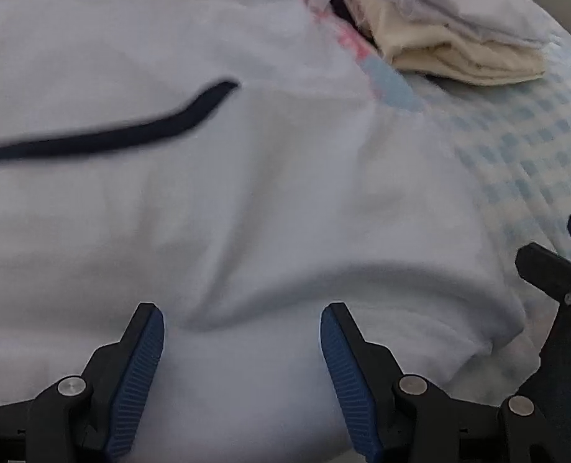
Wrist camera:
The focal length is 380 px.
Find the depth of the spot at pixel column 553, row 88. Round it. The spot at pixel column 553, row 88 has a depth from the camera of 0.32m.
Find the depth of the spot at pixel column 285, row 342. Round it. The spot at pixel column 285, row 342 has a depth from the camera of 0.13m.
Find the depth of the spot at pixel column 433, row 113. Round it. The spot at pixel column 433, row 113 has a depth from the camera of 0.25m.
